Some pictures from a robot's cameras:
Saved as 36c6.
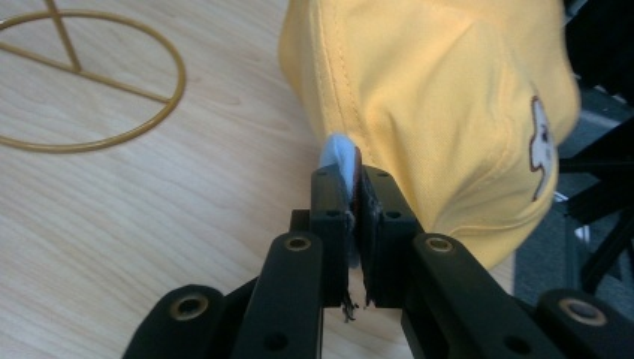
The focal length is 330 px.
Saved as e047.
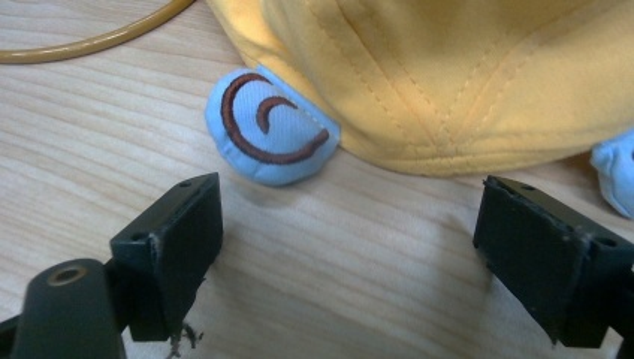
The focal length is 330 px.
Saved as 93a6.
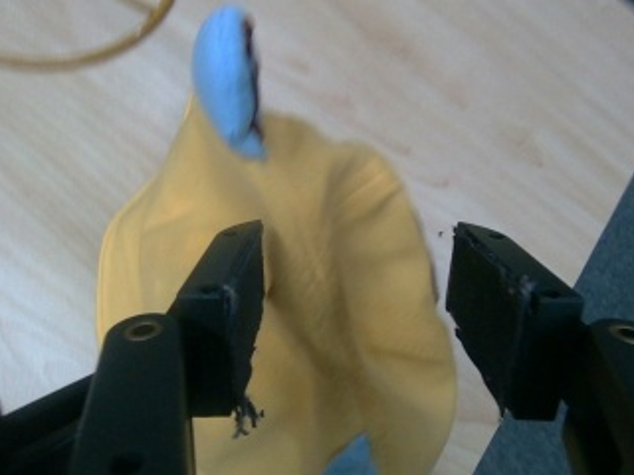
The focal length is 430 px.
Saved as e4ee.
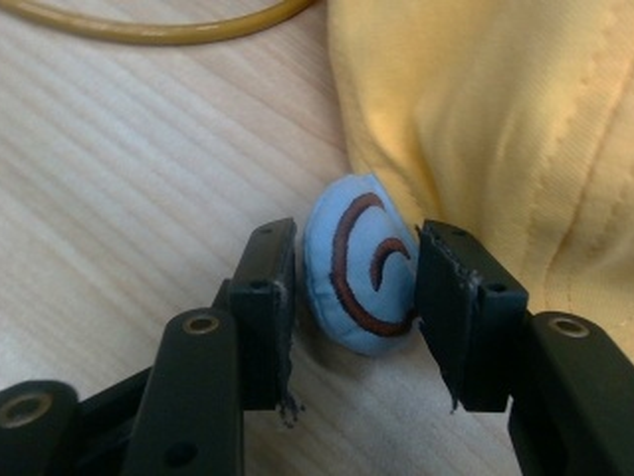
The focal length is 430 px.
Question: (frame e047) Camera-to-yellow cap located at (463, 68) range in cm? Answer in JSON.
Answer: {"value_cm": 8.5}

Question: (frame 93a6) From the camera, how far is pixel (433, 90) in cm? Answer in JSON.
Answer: {"value_cm": 29.9}

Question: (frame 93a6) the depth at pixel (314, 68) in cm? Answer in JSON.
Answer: {"value_cm": 28.2}

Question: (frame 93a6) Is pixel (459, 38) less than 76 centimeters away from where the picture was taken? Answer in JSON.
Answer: {"value": true}

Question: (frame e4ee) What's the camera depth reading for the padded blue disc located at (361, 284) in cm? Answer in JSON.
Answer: {"value_cm": 10.3}

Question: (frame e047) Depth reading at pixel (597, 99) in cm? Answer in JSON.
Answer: {"value_cm": 8.4}

